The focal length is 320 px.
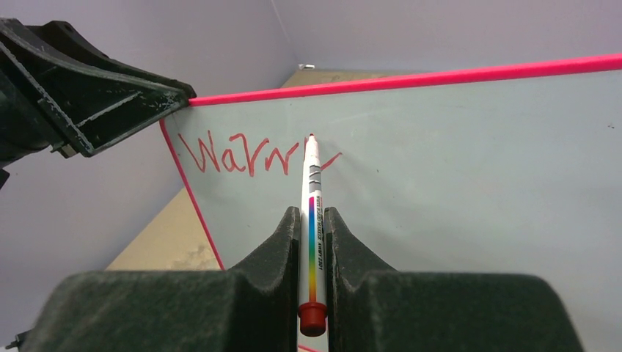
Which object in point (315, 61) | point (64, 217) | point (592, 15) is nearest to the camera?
point (592, 15)

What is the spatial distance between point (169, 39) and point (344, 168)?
0.60m

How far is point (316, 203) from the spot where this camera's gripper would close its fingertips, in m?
0.02

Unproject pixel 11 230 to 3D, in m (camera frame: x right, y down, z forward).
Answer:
(-0.515, 0.085, 0.530)

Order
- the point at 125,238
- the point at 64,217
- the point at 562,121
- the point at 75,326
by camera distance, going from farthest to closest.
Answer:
the point at 125,238 > the point at 64,217 > the point at 562,121 > the point at 75,326

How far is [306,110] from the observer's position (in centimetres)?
21.6

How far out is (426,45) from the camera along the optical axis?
0.67 m

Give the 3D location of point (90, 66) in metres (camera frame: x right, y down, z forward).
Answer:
(-0.171, -0.086, 0.237)

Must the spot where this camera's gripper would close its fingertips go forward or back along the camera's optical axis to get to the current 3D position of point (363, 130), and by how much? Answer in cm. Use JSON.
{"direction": "forward", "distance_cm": 5.4}

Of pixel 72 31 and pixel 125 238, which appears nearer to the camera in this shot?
pixel 72 31

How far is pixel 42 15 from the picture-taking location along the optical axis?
1.631ft

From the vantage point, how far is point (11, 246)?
535 millimetres

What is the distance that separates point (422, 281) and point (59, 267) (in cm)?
76.4

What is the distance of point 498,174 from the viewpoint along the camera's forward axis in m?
0.17

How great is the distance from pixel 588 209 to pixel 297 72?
2.734ft

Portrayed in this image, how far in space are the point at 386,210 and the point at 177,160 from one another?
0.693 feet

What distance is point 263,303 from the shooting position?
47mm

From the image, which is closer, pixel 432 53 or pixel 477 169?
pixel 477 169

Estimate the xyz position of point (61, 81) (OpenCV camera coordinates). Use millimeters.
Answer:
(-185, -72, 228)

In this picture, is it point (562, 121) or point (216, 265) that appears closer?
point (562, 121)

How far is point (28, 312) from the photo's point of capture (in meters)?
0.58

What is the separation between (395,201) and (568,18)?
527mm

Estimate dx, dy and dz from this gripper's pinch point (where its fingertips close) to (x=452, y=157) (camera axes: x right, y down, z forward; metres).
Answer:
(0.079, -0.039, 0.033)

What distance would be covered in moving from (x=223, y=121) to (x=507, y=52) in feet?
1.89

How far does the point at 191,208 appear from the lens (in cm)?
65.1

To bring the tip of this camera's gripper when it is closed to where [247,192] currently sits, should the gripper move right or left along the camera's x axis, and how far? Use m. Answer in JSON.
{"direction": "left", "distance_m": 0.060}

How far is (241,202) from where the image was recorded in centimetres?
29.5
